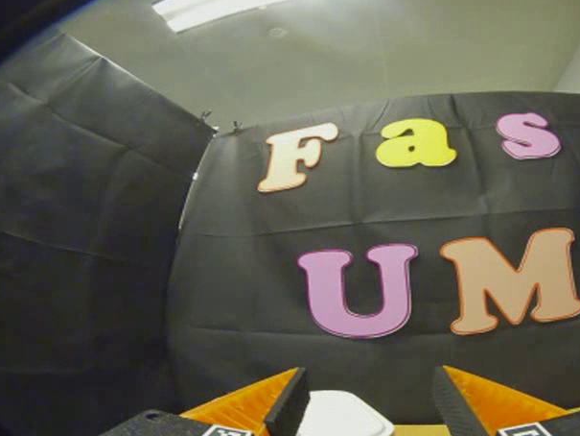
Input: What distance is there between the spot at pixel 288,257 and the spot at pixel 457,42? Give it in cm. Answer in JSON.
Output: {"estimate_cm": 222.0}
Input: Depth reading at the spot at pixel 457,42? Give it in cm. Answer in JSON.
Output: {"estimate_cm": 168.3}
Input: camera to the spot at pixel 394,311 distance pls
Give it in cm. Answer in JSON.
Output: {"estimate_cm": 63.9}
Input: From where this photo was taken, how far away is the spot at pixel 578,201? Give it in cm. Answer in JSON.
Output: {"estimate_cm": 47.8}
